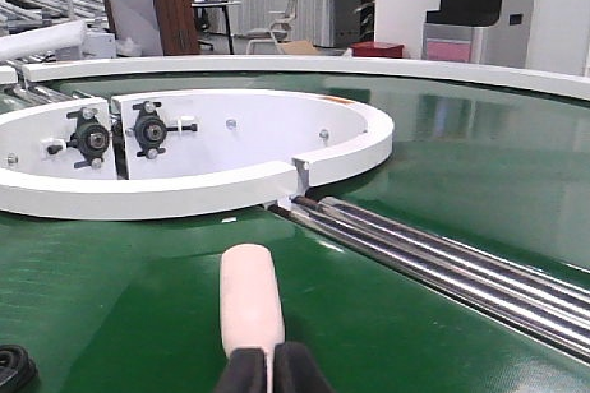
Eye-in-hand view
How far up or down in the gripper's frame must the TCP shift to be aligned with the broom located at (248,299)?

Down 11.3 cm.

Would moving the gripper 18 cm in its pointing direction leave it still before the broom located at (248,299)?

Yes.

